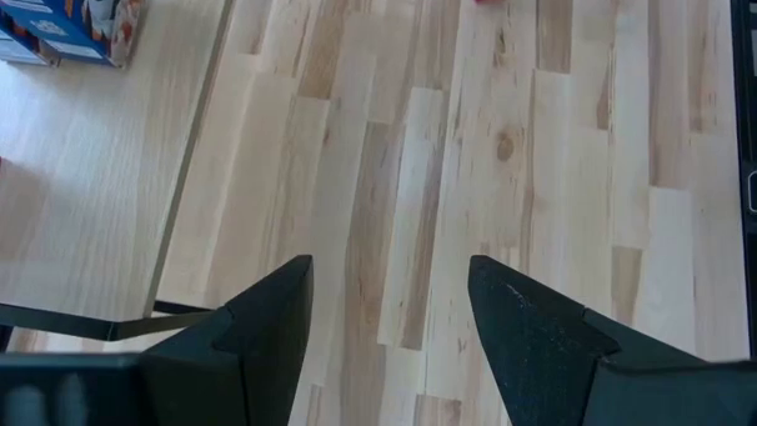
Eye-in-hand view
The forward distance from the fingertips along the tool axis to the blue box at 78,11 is 0.178 m.
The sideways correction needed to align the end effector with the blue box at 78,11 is 0.186 m to the left.
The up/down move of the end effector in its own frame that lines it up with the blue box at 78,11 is 0.083 m up.
